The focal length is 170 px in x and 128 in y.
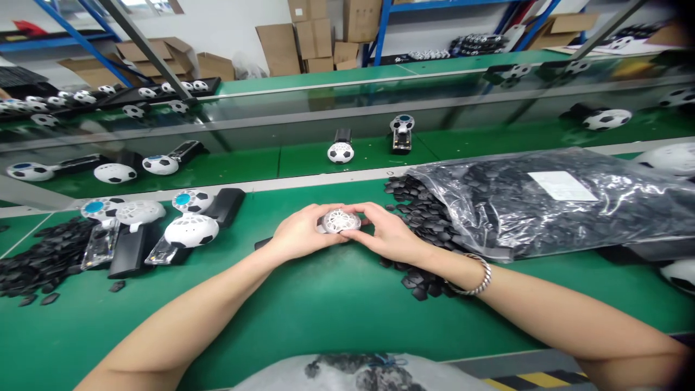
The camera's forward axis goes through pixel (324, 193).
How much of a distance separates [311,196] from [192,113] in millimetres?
842

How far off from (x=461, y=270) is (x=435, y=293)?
0.077 meters

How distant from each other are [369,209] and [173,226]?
0.277 m

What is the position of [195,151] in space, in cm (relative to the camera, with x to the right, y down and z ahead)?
(-38.1, -16.4, 49.9)

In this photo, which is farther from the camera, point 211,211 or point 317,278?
point 211,211

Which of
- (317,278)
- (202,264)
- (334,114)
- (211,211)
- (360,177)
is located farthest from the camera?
(334,114)

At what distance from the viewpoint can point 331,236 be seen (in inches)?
9.24

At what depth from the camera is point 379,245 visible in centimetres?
22.2

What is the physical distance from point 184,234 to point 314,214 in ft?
0.610

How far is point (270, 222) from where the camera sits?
327 mm

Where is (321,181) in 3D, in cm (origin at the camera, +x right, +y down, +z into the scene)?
(-0.6, -3.5, 39.7)

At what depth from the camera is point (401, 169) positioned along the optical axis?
1.258 ft

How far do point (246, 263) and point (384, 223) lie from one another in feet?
0.594

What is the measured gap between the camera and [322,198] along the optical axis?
36.0 cm

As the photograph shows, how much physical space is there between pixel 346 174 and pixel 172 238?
1.142 feet

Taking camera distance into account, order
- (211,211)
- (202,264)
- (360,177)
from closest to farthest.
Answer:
(202,264)
(211,211)
(360,177)

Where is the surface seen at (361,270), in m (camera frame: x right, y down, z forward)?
(0.056, 0.156, 0.257)

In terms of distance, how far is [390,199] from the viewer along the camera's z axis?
0.344m

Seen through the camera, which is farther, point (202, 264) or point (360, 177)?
point (360, 177)

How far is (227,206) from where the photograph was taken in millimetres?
328

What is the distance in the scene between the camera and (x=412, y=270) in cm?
24.7

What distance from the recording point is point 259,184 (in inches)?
15.99
